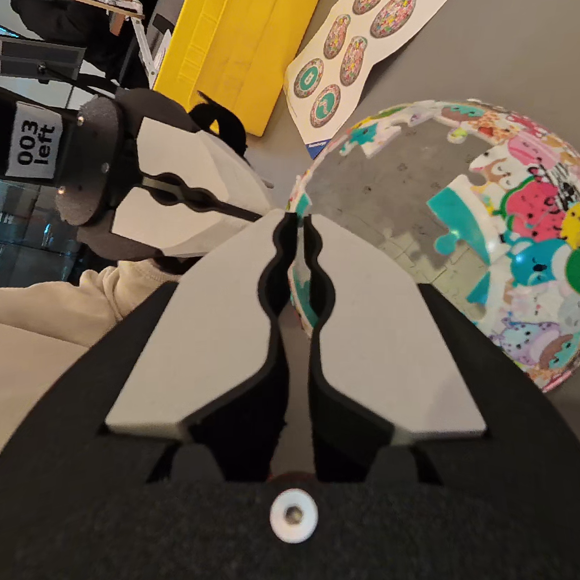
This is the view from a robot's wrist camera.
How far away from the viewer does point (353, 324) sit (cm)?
8.4cm
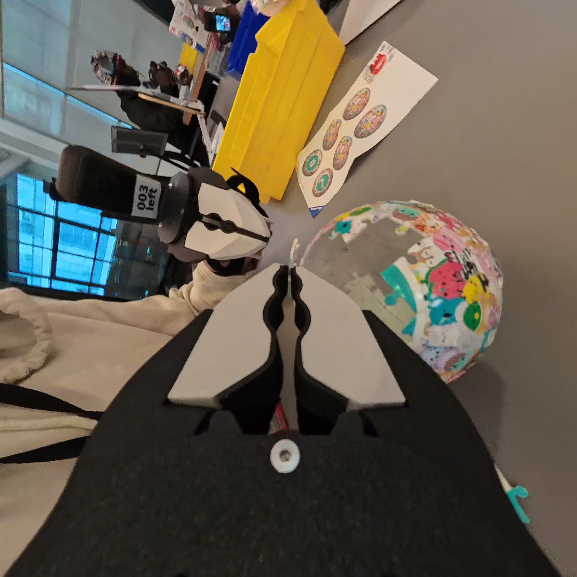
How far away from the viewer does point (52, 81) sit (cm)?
359.6cm
